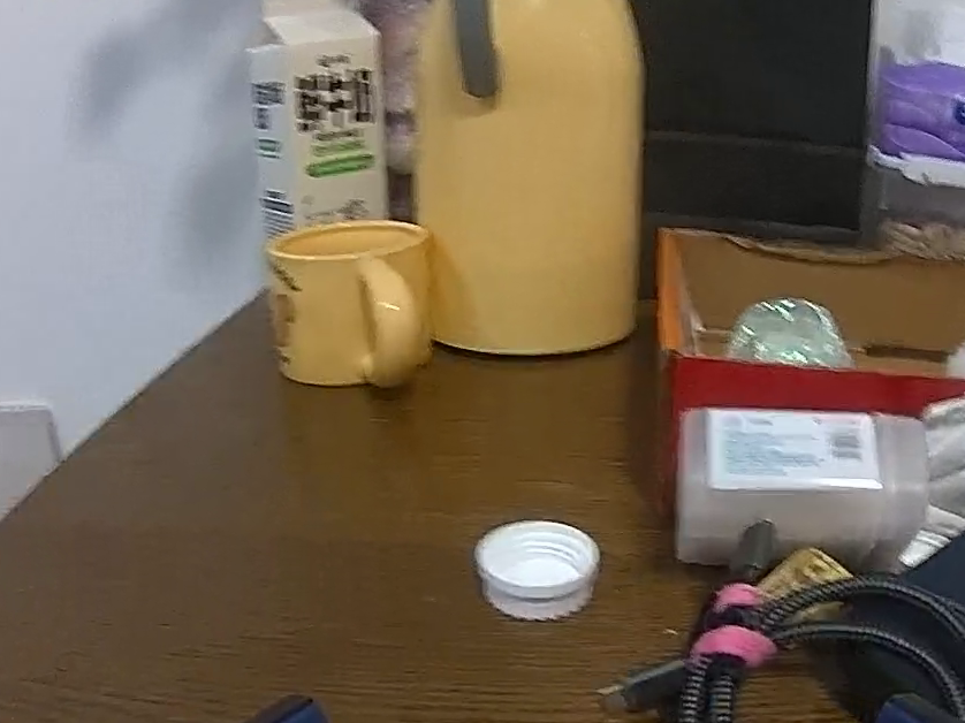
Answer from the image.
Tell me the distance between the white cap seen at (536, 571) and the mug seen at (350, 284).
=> My estimate is 0.230 m.
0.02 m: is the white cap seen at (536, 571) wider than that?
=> yes
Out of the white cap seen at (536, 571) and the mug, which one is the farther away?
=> The mug is more distant.
